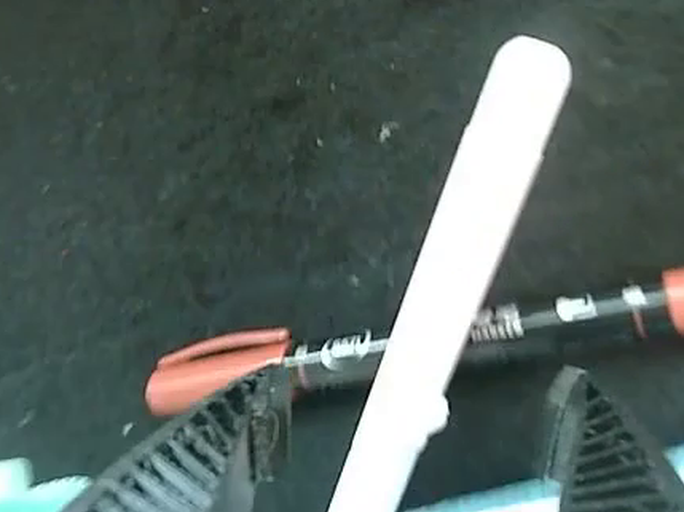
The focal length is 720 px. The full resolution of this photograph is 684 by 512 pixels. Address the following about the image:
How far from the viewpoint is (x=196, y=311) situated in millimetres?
220

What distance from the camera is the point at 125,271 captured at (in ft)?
0.78

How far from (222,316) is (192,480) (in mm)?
118

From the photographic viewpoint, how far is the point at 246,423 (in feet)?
0.38

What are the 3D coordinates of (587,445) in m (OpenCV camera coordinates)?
(0.037, 0.029, 0.108)

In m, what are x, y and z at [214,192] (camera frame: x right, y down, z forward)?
(-0.039, -0.019, 0.219)

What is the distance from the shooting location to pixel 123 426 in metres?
0.23

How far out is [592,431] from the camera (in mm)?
112

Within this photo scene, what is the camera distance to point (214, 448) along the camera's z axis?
0.348 feet

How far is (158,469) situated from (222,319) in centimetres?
11.6

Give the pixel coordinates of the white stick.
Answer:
[453, 271]

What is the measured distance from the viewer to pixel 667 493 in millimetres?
97

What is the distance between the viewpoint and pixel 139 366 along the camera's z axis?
23.1 cm
